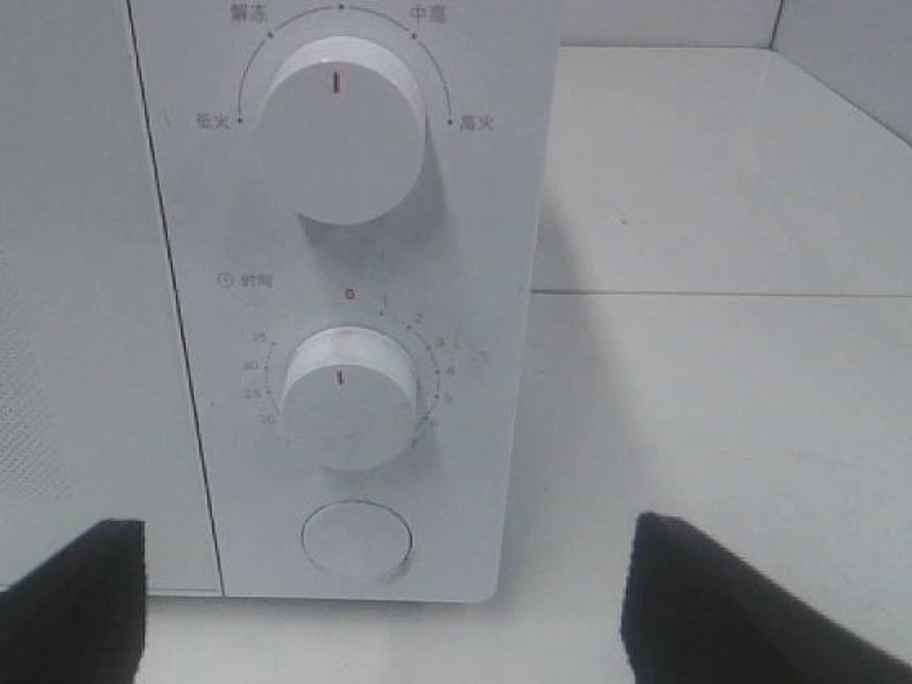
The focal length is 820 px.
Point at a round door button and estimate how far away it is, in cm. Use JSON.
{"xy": [355, 536], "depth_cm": 26.2}
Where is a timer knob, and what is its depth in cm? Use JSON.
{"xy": [349, 397], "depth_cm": 21.6}
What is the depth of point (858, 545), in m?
0.32
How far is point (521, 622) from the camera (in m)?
0.29
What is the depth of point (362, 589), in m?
0.28
